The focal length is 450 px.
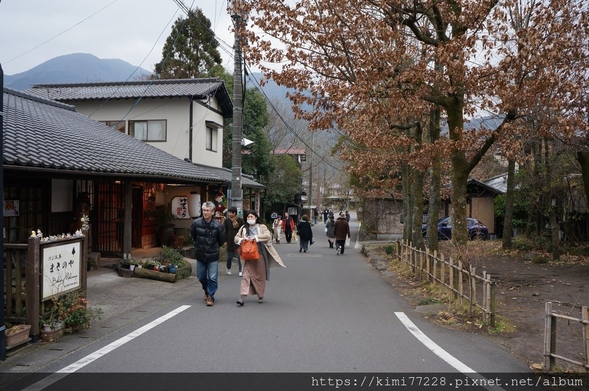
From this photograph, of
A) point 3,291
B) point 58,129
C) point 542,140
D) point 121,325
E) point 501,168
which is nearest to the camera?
point 3,291

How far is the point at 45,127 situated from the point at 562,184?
58.0 ft

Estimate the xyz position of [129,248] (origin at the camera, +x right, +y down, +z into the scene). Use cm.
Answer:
(-452, 144, 1238)

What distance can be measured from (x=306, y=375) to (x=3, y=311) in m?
3.44

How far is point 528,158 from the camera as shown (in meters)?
15.3

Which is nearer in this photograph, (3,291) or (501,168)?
(3,291)

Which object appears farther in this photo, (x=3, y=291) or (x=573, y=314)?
(x=573, y=314)

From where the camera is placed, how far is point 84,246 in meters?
6.91

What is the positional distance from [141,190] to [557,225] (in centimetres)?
1539

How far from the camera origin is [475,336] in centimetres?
655

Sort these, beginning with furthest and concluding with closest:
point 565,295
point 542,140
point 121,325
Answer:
1. point 542,140
2. point 565,295
3. point 121,325

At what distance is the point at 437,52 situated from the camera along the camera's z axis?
9.16m

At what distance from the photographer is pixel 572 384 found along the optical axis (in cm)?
457

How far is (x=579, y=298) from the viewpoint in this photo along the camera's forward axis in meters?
9.69

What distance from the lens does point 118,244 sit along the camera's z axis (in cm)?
1480

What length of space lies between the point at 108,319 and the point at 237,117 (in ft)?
30.1

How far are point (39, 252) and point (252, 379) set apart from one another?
10.9ft

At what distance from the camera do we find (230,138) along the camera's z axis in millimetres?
33031

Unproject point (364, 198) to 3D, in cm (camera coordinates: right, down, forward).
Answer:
(481, 18, 3080)

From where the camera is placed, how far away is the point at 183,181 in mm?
14945

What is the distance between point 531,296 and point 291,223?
63.4 ft

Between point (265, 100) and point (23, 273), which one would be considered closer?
point (23, 273)

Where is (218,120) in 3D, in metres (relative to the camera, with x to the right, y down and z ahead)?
(-4.04, -3.98, 23.92)
